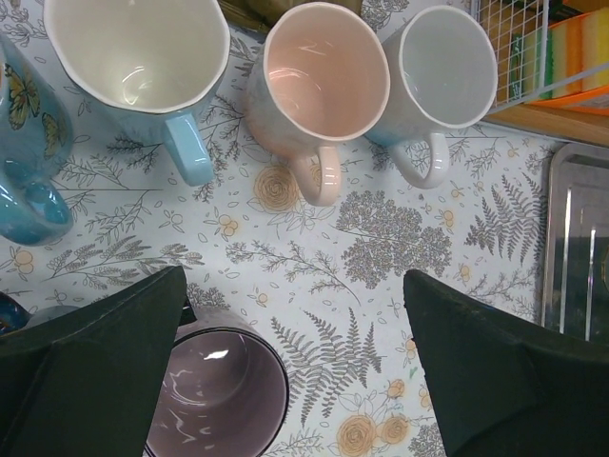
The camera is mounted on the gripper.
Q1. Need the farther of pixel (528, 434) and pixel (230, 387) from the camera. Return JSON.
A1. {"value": "pixel (230, 387)"}

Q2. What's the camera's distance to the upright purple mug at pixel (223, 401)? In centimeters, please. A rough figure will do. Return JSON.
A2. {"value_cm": 29}

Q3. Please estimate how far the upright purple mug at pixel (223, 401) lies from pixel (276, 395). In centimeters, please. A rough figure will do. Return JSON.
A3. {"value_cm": 7}

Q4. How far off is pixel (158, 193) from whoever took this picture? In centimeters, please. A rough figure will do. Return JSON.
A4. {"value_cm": 29}

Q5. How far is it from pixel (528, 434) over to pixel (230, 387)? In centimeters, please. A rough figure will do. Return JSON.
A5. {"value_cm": 26}

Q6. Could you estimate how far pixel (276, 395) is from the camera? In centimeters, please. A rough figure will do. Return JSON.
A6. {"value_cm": 24}

